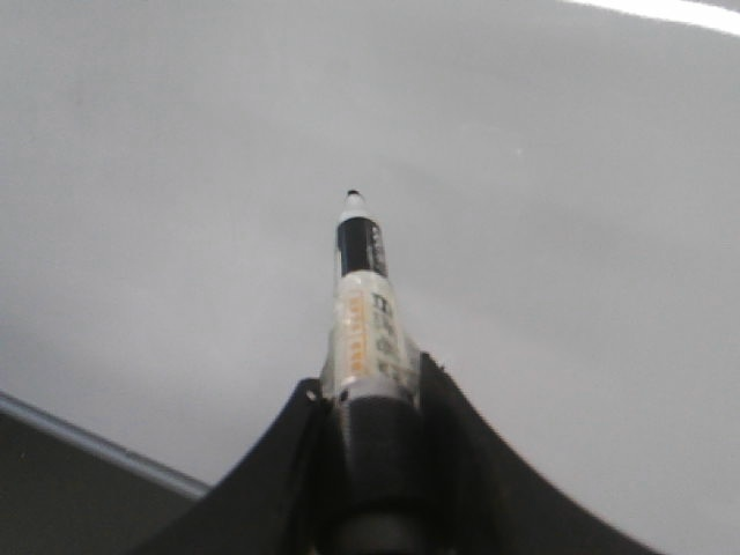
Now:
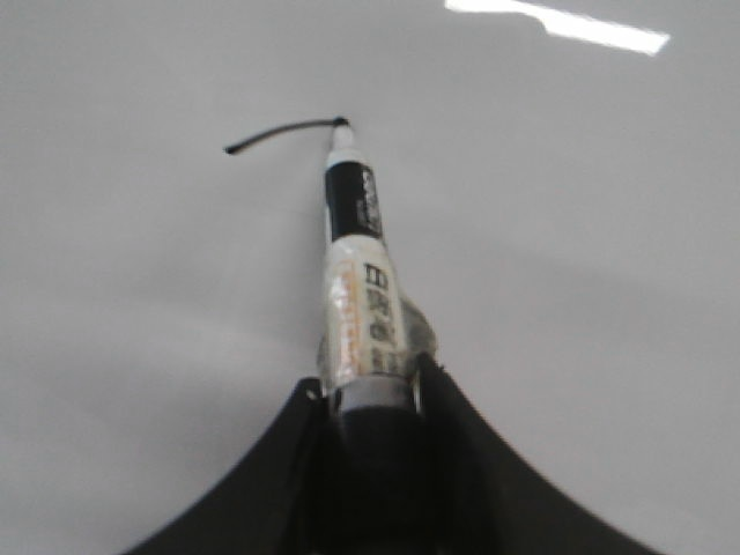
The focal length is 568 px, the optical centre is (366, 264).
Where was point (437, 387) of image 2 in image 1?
on the gripper
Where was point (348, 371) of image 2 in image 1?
moved
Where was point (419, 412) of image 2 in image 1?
on the gripper
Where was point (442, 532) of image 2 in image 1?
on the gripper
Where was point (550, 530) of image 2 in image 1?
on the gripper
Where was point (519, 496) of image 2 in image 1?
on the gripper
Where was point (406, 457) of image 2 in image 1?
on the gripper
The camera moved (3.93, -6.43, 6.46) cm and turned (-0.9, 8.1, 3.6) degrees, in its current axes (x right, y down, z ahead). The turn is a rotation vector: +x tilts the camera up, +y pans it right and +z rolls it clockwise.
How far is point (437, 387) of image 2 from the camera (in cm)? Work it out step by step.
Match in image 1: it moves with the camera, so can't triangulate
Depth by eye ≈ 10.3 cm
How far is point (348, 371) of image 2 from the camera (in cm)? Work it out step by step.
Match in image 1: it moved, so can't triangulate
Depth by eye ≈ 11.5 cm
